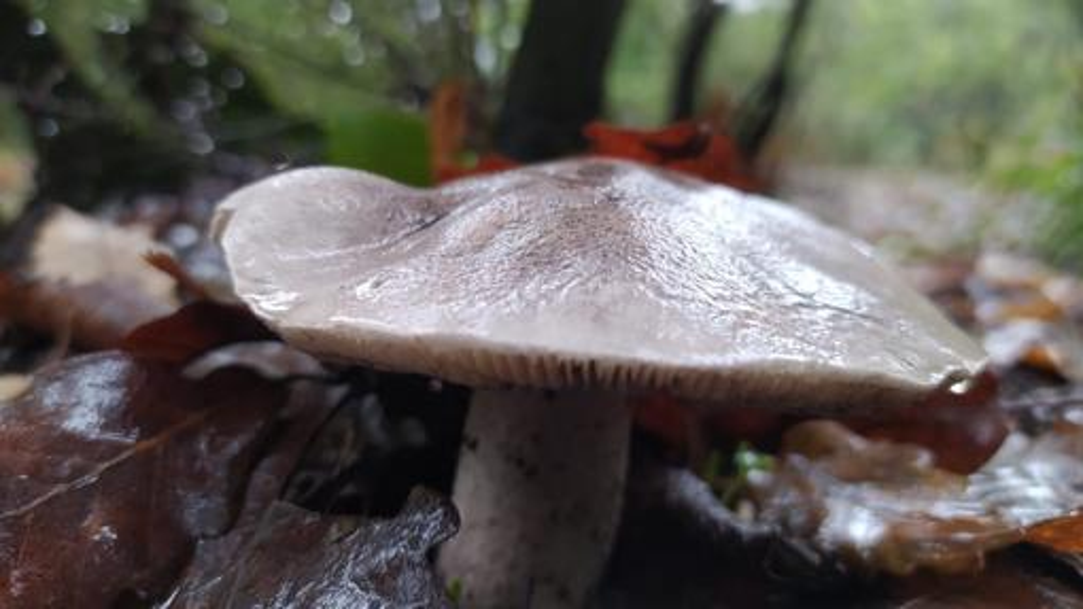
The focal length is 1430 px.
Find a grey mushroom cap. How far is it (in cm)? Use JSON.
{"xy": [585, 287], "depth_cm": 17.2}
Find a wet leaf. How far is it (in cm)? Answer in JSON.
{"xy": [194, 332], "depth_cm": 20.7}
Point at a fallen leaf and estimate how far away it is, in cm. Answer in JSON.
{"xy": [948, 425], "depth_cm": 22.8}
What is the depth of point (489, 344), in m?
0.163
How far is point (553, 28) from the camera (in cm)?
31.2
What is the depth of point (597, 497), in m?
0.208
